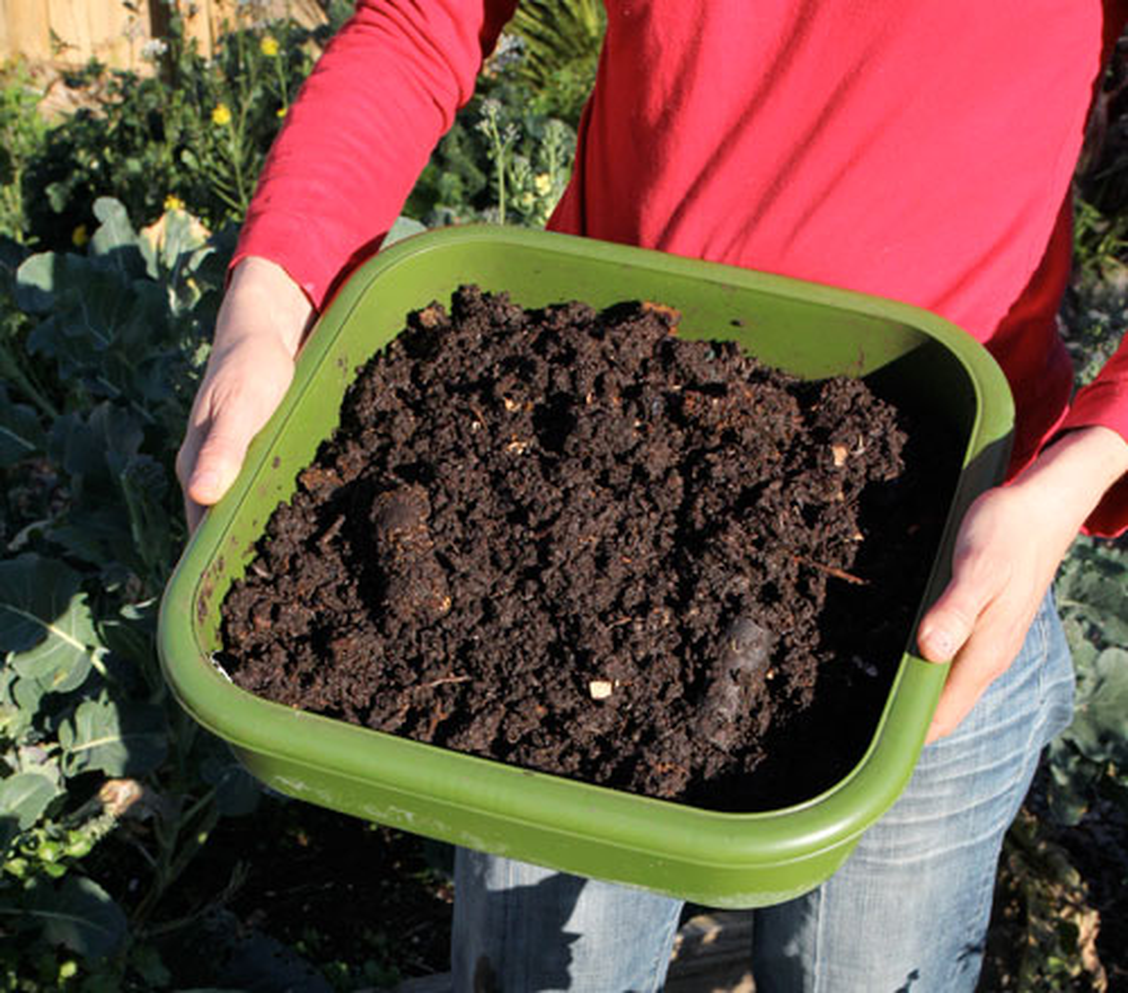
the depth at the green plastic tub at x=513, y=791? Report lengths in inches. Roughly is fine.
34in

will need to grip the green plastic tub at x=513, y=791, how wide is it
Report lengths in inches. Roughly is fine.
17in

